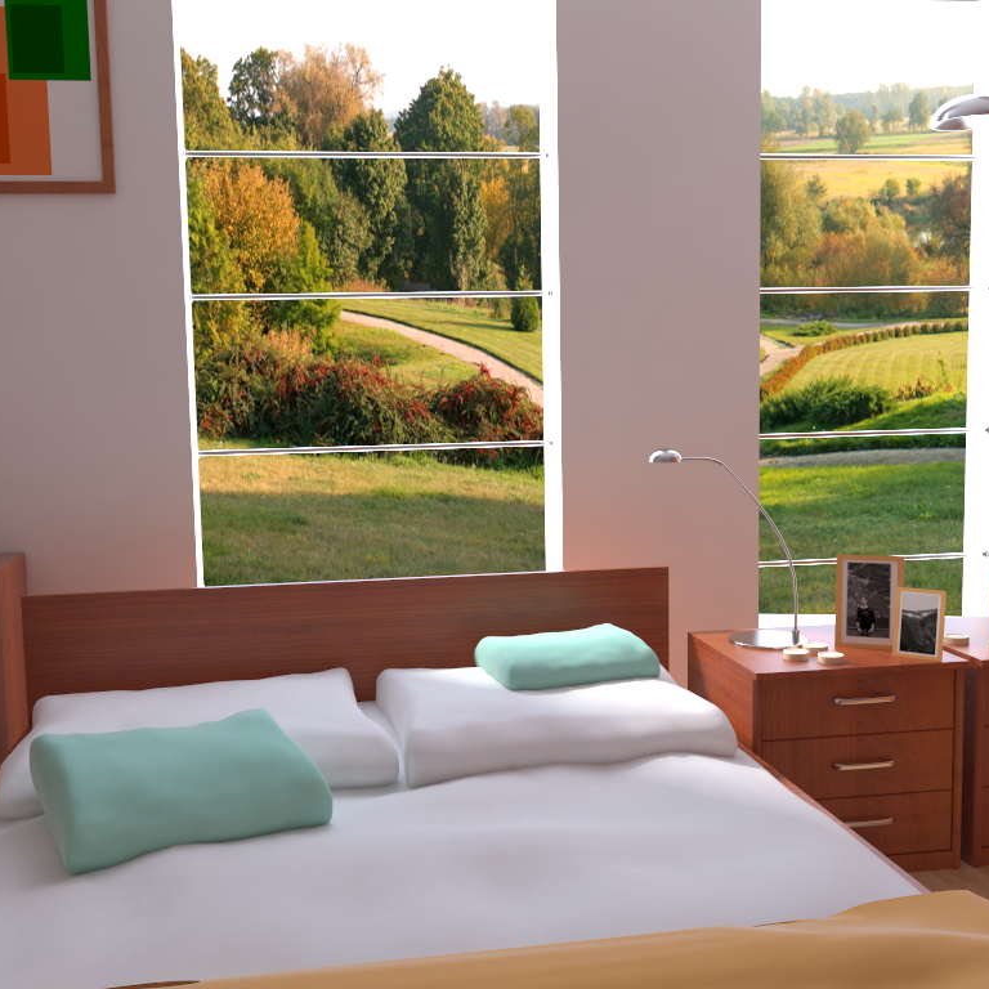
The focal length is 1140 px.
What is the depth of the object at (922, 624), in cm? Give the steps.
Edges: (919, 589), (919, 657)
Actual size ≈ 13.5 cm
Size in the image = 657 - 589 = 68 px
Depth = focal length · actual size / size in the image = 1140 · 13.5 / 68 = 226.3 cm
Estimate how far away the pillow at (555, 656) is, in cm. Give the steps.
Edges: (479, 666), (651, 648)
Actual size ≈ 35.6 cm
Size in the image = √((651 - 479)² + (666 - 648)²) = 173 px
Depth = focal length · actual size / size in the image = 1140 · 35.6 / 173 = 234.6 cm
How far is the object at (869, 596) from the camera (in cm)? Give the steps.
Edges: (870, 556), (870, 648)
Actual size ≈ 19.1 cm
Size in the image = 648 - 556 = 92 px
Depth = focal length · actual size / size in the image = 1140 · 19.1 / 92 = 236.7 cm
